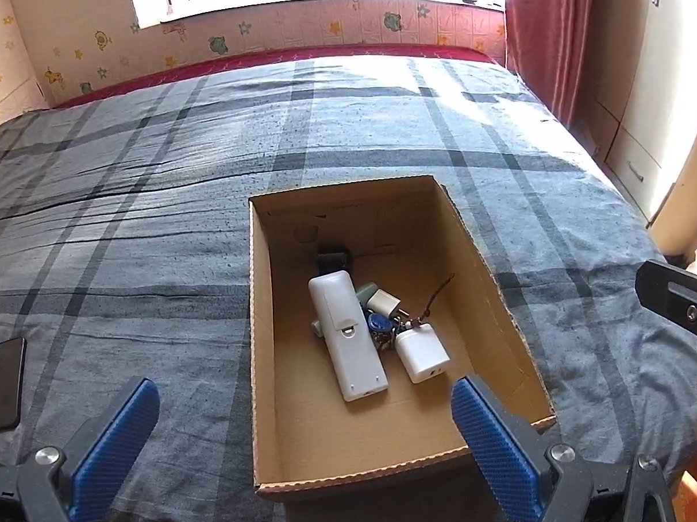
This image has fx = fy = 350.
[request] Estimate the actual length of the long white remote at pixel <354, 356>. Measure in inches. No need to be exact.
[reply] Roughly 5 inches
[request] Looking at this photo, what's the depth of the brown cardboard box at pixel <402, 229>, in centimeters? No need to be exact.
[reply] Roughly 43 centimeters
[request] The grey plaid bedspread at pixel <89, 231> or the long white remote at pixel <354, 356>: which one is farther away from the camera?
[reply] The grey plaid bedspread
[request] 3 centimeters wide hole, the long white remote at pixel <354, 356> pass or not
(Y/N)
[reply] N
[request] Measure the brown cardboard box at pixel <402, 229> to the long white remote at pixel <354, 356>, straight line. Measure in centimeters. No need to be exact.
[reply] Roughly 18 centimeters
